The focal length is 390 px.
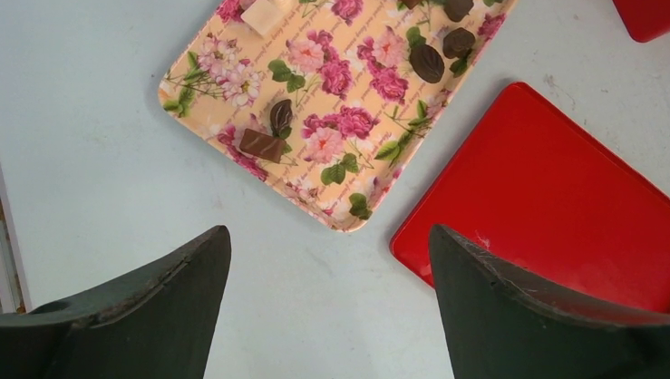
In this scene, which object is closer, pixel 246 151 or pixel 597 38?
pixel 246 151

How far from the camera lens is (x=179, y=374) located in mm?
99

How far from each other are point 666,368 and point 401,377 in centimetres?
32.5

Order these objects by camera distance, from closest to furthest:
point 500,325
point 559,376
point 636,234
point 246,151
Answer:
point 559,376, point 500,325, point 246,151, point 636,234

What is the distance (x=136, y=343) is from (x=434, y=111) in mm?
318

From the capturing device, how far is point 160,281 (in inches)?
3.56

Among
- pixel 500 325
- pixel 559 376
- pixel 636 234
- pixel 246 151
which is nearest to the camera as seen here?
pixel 559 376

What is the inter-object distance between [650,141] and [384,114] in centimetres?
26.0

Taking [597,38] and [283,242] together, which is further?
[597,38]

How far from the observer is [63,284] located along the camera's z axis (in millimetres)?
328

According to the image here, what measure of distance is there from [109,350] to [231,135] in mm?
289

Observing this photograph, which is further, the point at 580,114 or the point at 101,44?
the point at 580,114

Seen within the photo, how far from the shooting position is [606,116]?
1.213 feet

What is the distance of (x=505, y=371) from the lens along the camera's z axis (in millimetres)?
85

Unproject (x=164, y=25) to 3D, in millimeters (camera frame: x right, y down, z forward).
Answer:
(-154, -148, 349)

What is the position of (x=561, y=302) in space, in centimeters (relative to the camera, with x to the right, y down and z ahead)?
(4.4, 2.2, 7.5)

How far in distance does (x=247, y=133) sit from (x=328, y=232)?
110mm

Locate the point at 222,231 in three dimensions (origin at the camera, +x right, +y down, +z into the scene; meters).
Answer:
(-0.040, 0.015, 0.139)

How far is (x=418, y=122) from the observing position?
35.4 centimetres

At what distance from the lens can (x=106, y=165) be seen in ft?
1.107

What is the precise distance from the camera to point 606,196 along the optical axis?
1.182 ft

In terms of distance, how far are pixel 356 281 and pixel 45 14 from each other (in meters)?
0.366

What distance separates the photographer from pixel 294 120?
0.347m
